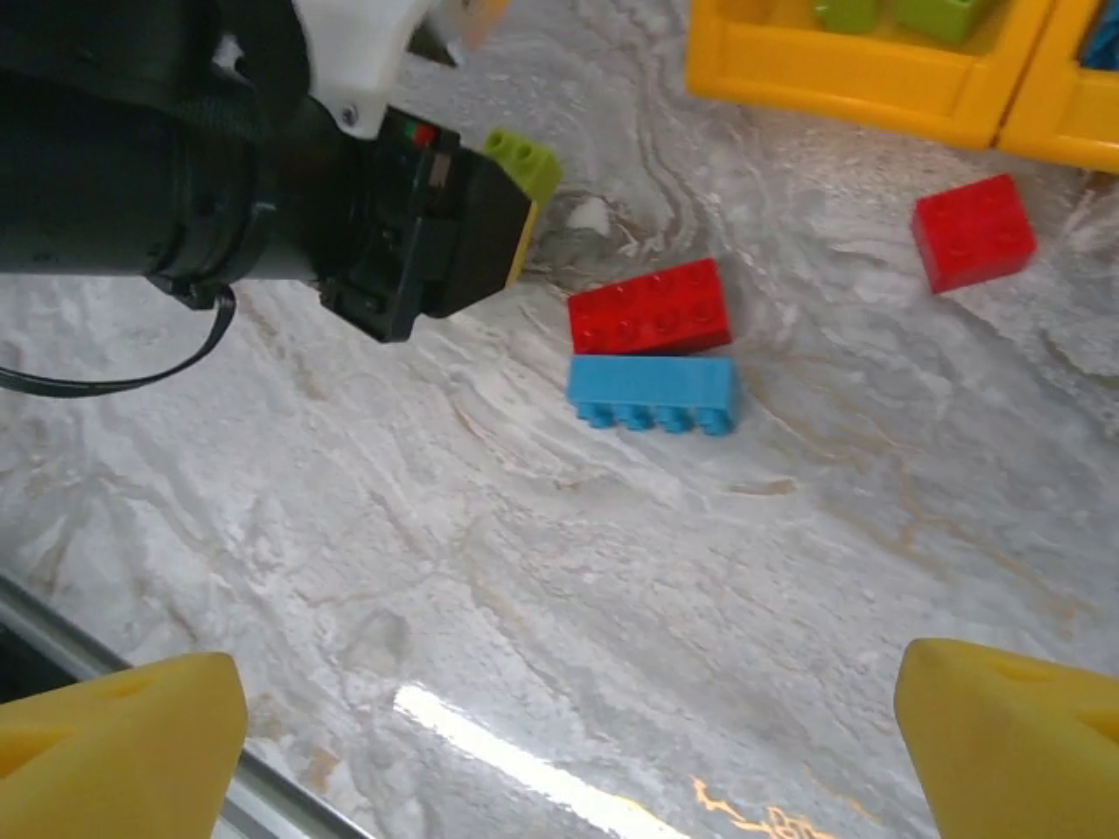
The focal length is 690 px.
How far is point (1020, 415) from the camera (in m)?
0.241
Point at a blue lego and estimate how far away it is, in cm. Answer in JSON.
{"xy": [653, 392], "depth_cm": 25.8}
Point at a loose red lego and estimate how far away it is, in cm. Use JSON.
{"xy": [649, 306], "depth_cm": 27.8}
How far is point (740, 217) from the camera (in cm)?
29.5
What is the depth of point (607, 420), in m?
0.284
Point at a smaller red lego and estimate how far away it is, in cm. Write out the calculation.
Pixel: (973, 229)
Endpoints: (959, 188), (987, 279)
Apparent size = √((987 − 959)² + (279 − 188)²) = 95 px
True size ≈ 3.5 cm
Depth = focal length × true size ÷ apparent size = 690 × 3.5 ÷ 95 = 25.4 cm
